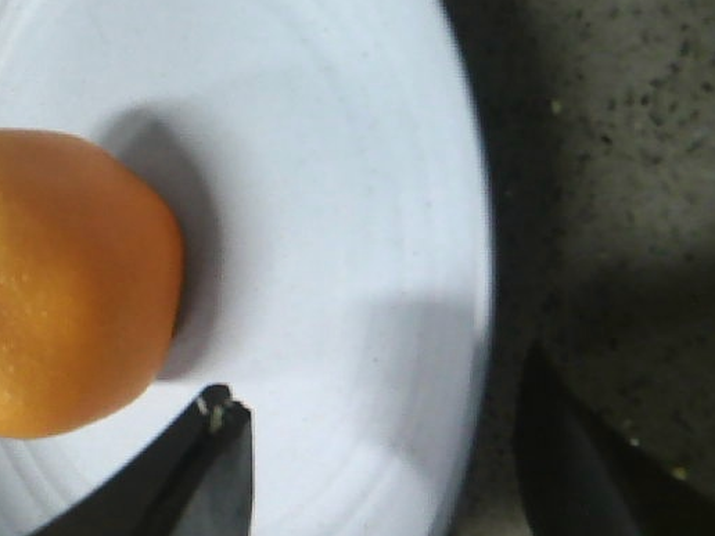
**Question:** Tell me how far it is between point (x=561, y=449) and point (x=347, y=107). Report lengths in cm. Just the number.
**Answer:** 9

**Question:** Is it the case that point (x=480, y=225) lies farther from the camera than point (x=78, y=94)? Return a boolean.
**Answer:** false

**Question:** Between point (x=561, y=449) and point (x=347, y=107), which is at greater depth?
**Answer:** point (x=347, y=107)

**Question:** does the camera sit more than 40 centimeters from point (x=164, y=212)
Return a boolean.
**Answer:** false

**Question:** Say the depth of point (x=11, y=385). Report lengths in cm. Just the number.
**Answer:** 15

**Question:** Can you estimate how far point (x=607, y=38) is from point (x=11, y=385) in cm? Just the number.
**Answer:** 14

